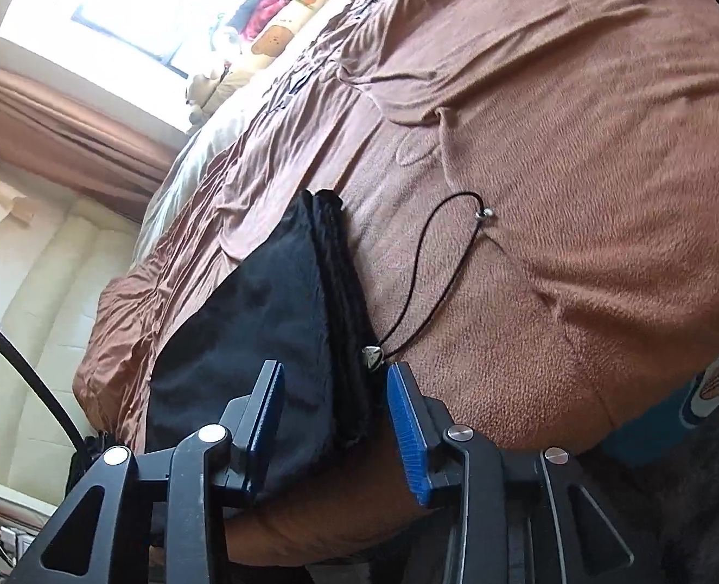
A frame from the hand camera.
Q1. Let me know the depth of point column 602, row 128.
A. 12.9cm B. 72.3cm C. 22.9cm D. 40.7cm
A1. A

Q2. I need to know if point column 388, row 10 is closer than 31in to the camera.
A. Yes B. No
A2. A

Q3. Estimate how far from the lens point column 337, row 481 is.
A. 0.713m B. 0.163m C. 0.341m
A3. B

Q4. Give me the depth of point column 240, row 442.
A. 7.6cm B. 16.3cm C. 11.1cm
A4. A

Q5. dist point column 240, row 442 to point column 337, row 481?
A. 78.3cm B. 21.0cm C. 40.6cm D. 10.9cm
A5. D

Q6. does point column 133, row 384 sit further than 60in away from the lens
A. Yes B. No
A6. B

